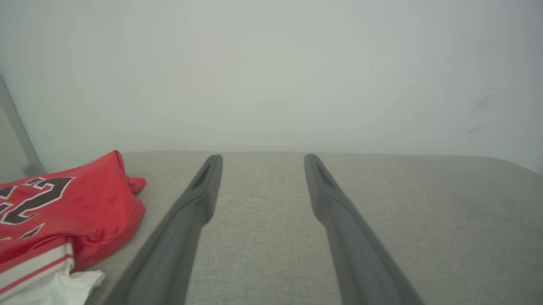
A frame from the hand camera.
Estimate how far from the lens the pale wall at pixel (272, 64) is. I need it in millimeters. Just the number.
569

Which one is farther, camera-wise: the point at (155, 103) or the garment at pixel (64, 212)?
point at (155, 103)

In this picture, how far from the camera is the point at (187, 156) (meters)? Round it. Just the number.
0.47

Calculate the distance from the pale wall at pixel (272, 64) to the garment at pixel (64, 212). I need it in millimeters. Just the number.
514

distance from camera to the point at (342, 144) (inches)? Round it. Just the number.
27

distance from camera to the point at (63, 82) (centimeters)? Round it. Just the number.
55

